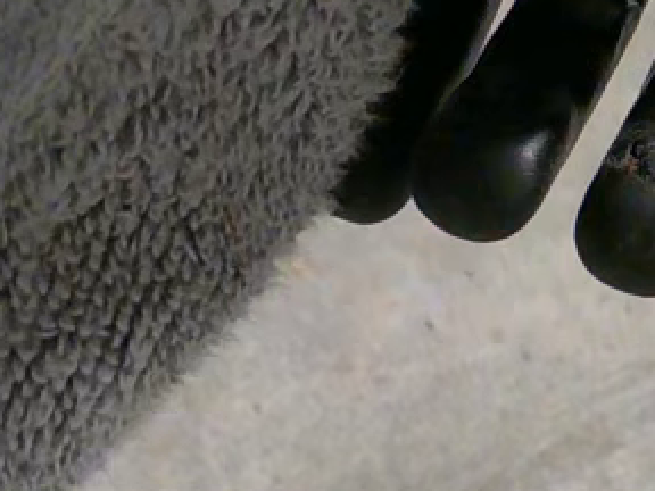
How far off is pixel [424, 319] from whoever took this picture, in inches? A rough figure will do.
32 inches.
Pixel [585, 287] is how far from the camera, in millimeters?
778 millimeters.
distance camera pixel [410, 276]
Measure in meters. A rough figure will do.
0.83 meters.
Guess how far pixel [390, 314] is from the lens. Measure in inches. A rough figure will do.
32 inches.
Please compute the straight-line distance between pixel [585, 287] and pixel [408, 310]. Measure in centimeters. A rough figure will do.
16 centimeters.
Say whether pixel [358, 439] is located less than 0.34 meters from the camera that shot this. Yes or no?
No.
